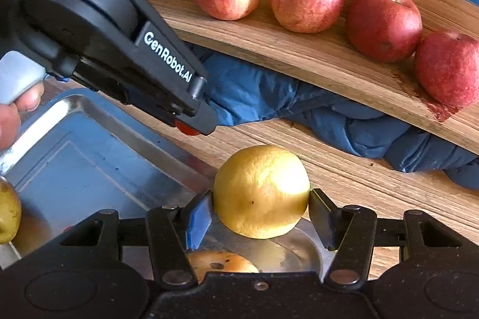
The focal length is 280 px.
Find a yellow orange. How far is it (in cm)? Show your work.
Pixel: (262, 192)
Endpoints: (213, 182), (308, 201)
Apparent size = sqrt((308 - 213)^2 + (201 - 182)^2) = 97 px
Physical size: about 4.6 cm
Distance = focal length * physical size / apparent size = 280 * 4.6 / 97 = 13.3 cm
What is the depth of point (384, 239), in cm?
8.7
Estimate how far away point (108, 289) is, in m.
0.05
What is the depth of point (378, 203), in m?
0.21
